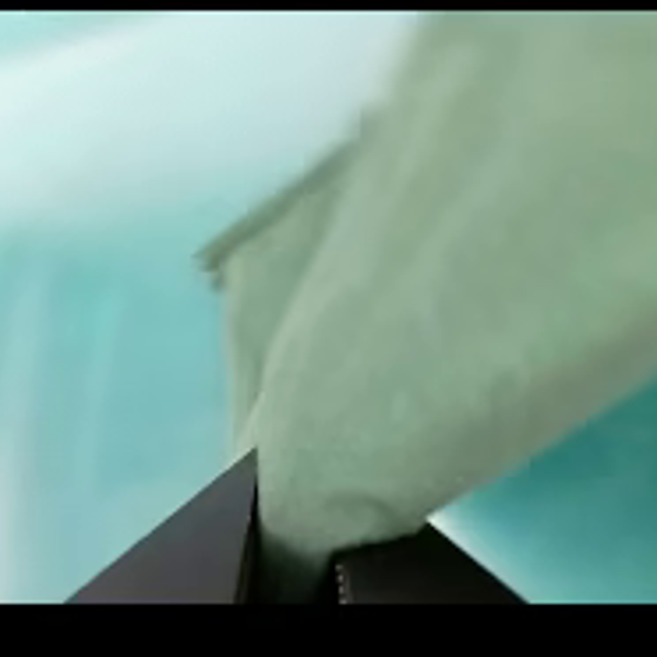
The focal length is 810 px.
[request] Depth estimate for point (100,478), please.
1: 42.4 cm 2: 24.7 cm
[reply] 1
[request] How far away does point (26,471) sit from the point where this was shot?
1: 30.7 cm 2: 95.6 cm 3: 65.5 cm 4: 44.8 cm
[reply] 4
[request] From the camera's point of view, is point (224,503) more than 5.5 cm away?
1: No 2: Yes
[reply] 2
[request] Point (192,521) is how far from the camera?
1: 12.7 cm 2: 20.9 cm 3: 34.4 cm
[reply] 1
